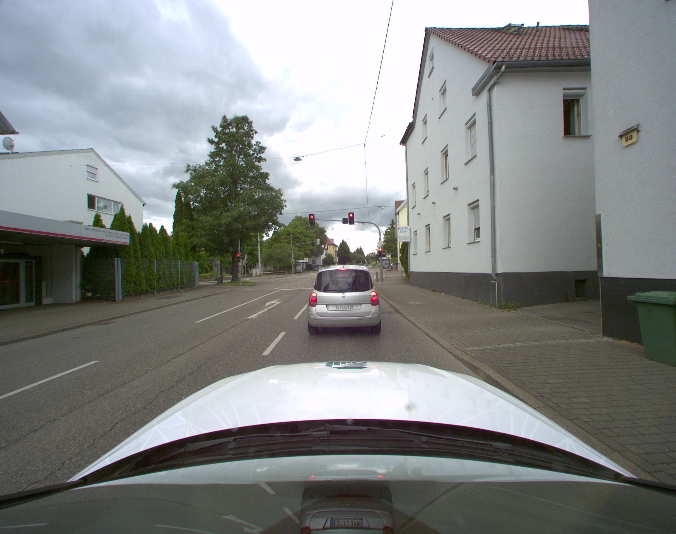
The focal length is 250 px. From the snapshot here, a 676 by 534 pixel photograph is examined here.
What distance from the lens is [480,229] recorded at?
8.55 metres

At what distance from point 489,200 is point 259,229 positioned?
2463 centimetres

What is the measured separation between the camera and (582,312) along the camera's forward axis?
6180 millimetres

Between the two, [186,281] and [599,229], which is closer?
[599,229]

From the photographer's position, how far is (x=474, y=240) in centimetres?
938

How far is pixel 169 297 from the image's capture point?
14108 millimetres

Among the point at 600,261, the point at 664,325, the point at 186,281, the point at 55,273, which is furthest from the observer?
the point at 186,281

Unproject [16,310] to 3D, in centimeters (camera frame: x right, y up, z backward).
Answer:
(-1362, -184, -1055)

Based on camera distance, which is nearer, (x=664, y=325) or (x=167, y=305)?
(x=664, y=325)

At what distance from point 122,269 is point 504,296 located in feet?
55.7

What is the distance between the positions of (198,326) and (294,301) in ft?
15.0

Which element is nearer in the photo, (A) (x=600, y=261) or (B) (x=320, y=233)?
(A) (x=600, y=261)

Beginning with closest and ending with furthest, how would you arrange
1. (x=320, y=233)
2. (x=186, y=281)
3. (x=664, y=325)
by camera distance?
(x=664, y=325), (x=186, y=281), (x=320, y=233)

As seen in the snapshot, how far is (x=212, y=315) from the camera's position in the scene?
8575 millimetres

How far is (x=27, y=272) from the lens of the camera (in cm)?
1154

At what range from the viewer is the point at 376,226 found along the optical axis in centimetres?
2207

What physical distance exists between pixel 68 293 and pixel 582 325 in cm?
1978

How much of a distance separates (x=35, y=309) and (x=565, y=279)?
1972 centimetres

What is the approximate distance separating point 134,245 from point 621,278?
18676 millimetres

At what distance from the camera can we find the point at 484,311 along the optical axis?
23.6ft

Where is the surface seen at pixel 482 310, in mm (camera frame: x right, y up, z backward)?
(4029, -1299, -7311)

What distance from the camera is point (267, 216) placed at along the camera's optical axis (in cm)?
2664

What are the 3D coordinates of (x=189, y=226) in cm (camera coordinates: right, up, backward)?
(-1449, 362, -2393)
